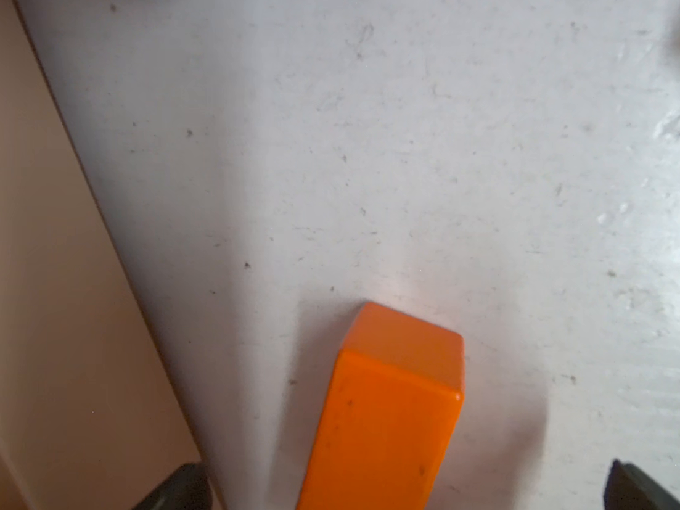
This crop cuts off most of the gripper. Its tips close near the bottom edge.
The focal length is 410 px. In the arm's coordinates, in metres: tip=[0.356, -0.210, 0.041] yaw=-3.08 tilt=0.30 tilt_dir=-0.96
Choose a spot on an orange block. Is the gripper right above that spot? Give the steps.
Orange block: pixel (378, 447)
Spot straight below the gripper: (403, 486)
Gap right in the picture ≈ -0.005 m
Gap up in the picture ≈ 0.009 m
Picture right, in the arm's axes = (cos(yaw), sin(yaw)) = (cos(-3.08), sin(-3.08)) = (-0.998, -0.062)
Picture up, in the arm's axes = (-sin(yaw), cos(yaw)) = (0.062, -0.998)
Move = gap right × picture right + gap up × picture up = -0.005 × (-0.998, -0.062) + 0.009 × (0.062, -0.998) = (0.006, -0.009) m
New position = tip + move = (0.356, -0.210) + (0.006, -0.009) = (0.362, -0.219) m
Length of the move = √(0.006² + (-0.009)²) = 0.011 m
Lined up (within 0.02 m)? 0.011 < 0.02, so yes
